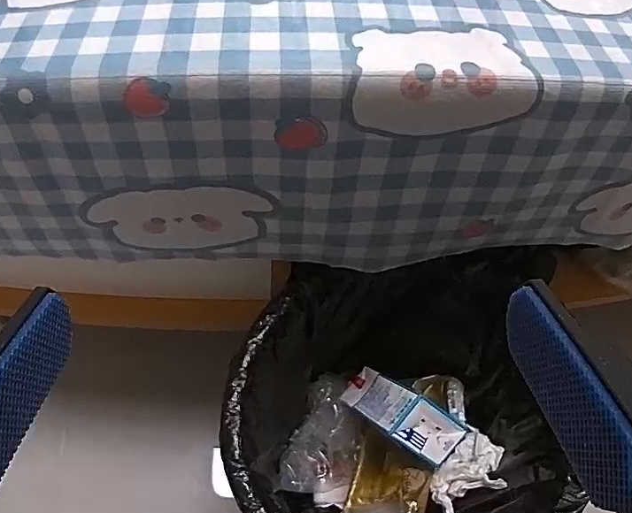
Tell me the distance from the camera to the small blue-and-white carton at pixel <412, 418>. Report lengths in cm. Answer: 42.6 cm
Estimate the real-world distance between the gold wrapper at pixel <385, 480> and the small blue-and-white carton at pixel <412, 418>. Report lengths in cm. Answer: 9.5 cm
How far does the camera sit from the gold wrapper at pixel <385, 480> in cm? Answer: 47.8 cm
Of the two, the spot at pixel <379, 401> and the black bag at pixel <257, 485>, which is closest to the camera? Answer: the black bag at pixel <257, 485>
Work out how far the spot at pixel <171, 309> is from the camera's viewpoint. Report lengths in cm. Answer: 50.6 cm
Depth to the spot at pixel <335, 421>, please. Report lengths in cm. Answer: 51.9 cm
